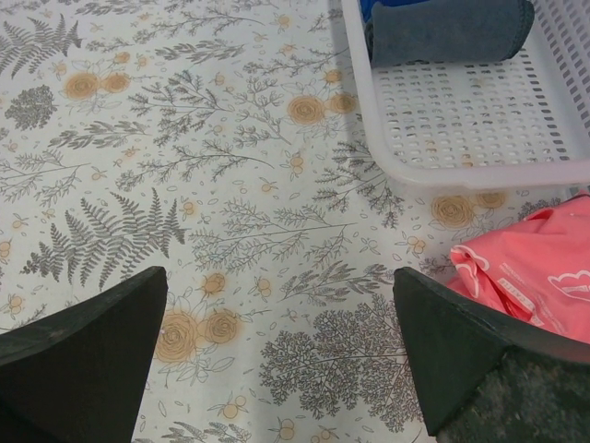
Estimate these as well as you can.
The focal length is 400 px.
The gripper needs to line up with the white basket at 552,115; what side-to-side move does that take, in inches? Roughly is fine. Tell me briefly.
Approximately 11 in right.
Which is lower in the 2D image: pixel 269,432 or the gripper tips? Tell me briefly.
Pixel 269,432 is lower in the 2D image.
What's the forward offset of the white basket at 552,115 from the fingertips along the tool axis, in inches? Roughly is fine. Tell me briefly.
Estimated 11 in.
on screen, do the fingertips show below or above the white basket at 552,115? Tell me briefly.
The fingertips appear below the white basket at 552,115 in the photo.
